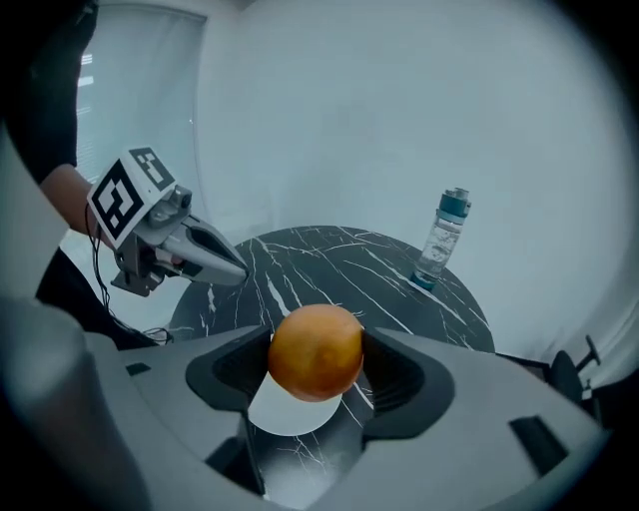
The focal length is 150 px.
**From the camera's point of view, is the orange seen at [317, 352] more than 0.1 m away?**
no

